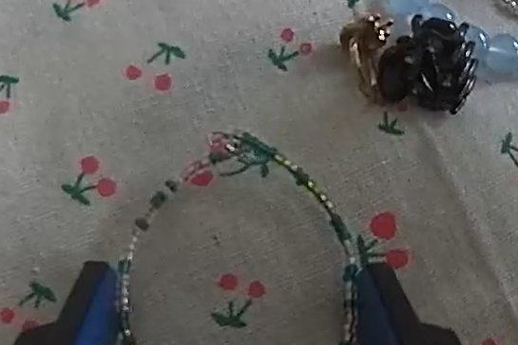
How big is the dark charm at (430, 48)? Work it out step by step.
Actual size ~ 2.2 cm
Opposite edges: (420, 105), (436, 18)
Size in the image = sqrt((436 - 420)**2 + (105 - 18)**2) = 88 px
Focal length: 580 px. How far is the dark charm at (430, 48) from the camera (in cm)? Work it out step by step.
Depth = focal length * actual size / size in the image = 580 * 2.2 / 88 = 14.5 cm
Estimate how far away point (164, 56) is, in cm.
14.2
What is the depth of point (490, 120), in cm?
14.1
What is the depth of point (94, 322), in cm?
9.9
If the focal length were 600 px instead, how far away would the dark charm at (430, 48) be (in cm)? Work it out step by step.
Depth = focal length * actual size / size in the image = 600 * 2.2 / 88 = 15.0 cm
